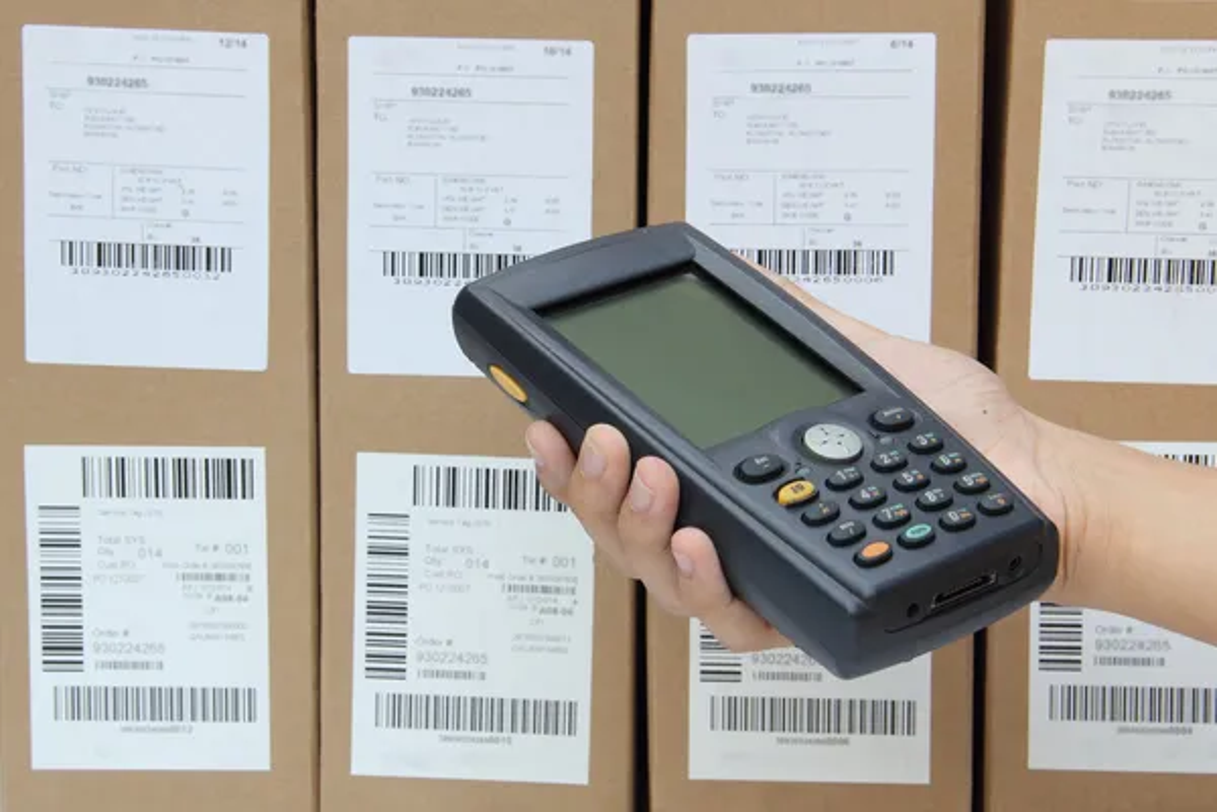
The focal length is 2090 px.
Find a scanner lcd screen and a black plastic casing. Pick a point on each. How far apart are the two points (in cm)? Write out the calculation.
Scanner lcd screen: at (700, 358), depth: about 68.5 cm
Black plastic casing: at (749, 512), depth: about 63.2 cm
Gap across the image: about 4.9 cm
Depth gap = 68.5 - 63.2 = 5.3 cm
Total distance = sqrt(gap across the image^2 + depth gap^2) = sqrt(4.9^2 + 5.3^2) = 7.2 cm
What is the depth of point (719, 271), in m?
0.695
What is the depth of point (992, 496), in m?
0.638
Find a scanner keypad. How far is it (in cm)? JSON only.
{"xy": [873, 486], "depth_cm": 64.3}
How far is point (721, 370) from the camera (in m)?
0.682
